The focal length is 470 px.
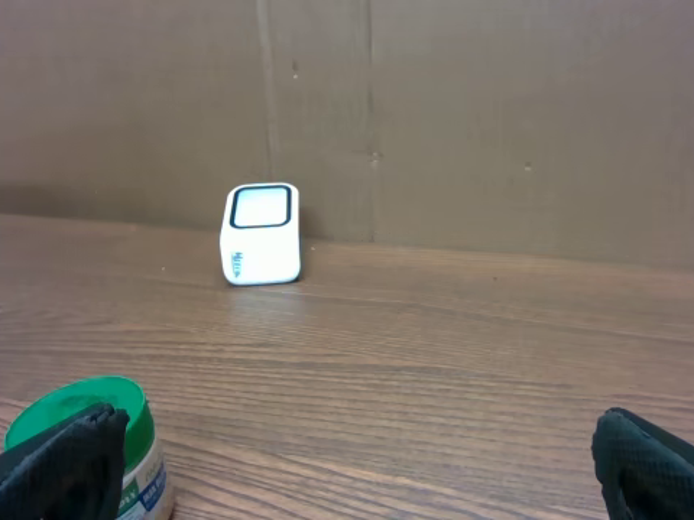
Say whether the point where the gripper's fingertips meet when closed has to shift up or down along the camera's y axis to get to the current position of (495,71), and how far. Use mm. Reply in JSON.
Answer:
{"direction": "up", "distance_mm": 249}

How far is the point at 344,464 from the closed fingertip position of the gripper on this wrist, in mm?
246

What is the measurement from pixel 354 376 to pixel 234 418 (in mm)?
102

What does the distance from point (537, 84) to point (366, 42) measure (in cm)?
20.4

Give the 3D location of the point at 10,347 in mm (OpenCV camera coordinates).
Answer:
(-324, 85, 466)

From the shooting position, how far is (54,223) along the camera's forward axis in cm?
78.9

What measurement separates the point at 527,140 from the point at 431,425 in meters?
0.363

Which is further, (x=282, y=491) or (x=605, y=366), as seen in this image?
(x=605, y=366)

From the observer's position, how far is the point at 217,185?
70.8 cm

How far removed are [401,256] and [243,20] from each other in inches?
14.12

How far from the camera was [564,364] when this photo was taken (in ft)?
1.312

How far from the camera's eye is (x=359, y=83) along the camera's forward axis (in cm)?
57.8

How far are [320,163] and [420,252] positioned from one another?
0.591 feet

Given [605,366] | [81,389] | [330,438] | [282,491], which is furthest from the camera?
[605,366]

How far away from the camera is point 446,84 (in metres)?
0.546

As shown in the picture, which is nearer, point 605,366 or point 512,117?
point 605,366

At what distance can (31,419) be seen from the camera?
0.827ft

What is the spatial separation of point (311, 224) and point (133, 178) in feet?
1.001

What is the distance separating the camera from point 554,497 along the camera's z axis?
28.4cm

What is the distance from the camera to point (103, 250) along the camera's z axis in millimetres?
677

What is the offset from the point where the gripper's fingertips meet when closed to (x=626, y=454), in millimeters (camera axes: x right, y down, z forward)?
(46, 0, -14)

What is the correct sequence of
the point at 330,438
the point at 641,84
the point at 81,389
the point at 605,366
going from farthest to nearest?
the point at 641,84
the point at 605,366
the point at 330,438
the point at 81,389

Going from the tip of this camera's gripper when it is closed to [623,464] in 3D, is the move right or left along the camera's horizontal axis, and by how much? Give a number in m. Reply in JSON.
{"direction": "right", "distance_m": 0.046}

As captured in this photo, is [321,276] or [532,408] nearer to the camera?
[532,408]

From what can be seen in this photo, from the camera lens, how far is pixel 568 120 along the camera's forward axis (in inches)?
20.45

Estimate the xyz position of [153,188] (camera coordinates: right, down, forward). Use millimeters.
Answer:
(-302, -113, 751)

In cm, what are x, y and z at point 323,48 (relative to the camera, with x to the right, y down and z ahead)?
(-2.8, -26.0, 57.5)
